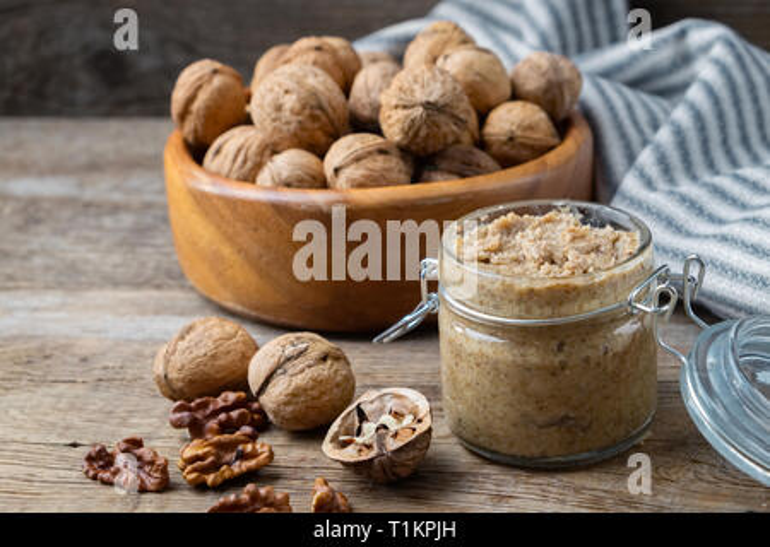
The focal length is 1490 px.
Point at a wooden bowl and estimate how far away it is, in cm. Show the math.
Location: (267, 219)
Edges: (178, 257), (589, 185)
Apparent size = √((589 - 178)² + (257 - 185)²) = 417 px
Physical size ≈ 17.5 cm
Distance from the camera = focal length × physical size / apparent size = 1490 × 17.5 / 417 = 62.5 cm
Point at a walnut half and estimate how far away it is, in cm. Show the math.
Location: (382, 435)
Edges: (327, 455), (430, 414)
Apparent size = √((430 - 327)² + (455 - 414)²) = 111 px
Physical size ≈ 3.9 cm
Distance from the camera = focal length × physical size / apparent size = 1490 × 3.9 / 111 = 52.4 cm
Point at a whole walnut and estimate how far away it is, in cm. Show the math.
Location: (302, 380)
Edges: (250, 366), (351, 394)
Apparent size = √((351 - 250)² + (394 - 366)²) = 105 px
Physical size ≈ 3.9 cm
Distance from the camera = focal length × physical size / apparent size = 1490 × 3.9 / 105 = 55.3 cm
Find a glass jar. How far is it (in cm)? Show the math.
Location: (587, 356)
Edges: (402, 318), (769, 394)
Apparent size = √((769 - 402)² + (394 - 318)²) = 375 px
Physical size ≈ 13.0 cm
Distance from the camera = focal length × physical size / apparent size = 1490 × 13.0 / 375 = 51.7 cm
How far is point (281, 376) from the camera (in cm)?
55.4
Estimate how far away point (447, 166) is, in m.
0.627
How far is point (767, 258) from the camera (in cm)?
60.6
